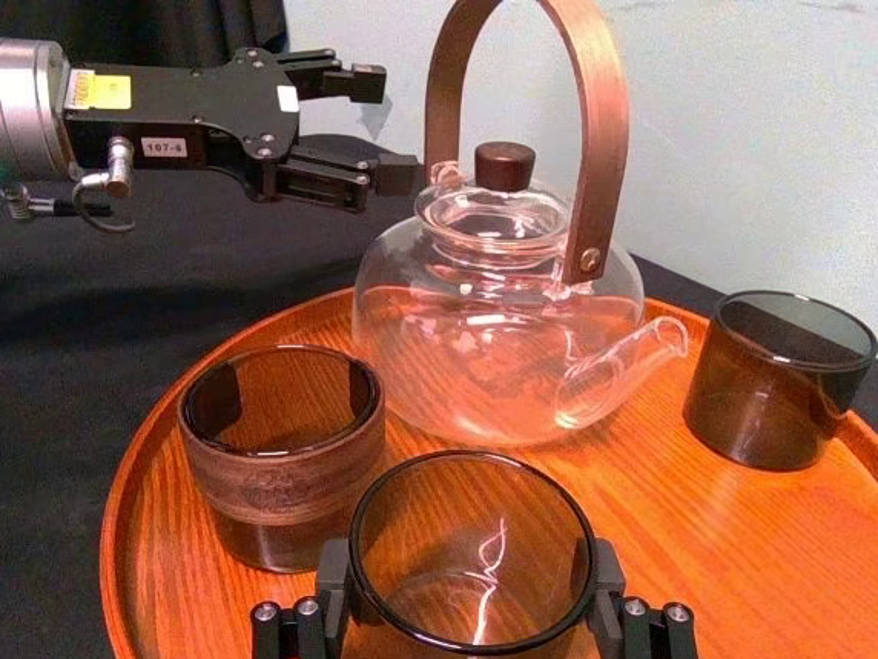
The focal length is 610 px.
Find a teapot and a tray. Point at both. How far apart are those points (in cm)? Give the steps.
Teapot: at (501, 331), depth ~ 24.7 cm
Tray: at (802, 569), depth ~ 23.0 cm
Offset across the image ~ 14.7 cm
Depth offset = 24.7 - 23.0 = 1.7 cm
Total distance = sqrt(offset across the image**2 + depth offset**2) = sqrt(14.7**2 + 1.7**2) = 14.8 cm
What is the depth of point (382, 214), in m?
0.547
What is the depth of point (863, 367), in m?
0.243
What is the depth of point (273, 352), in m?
0.242
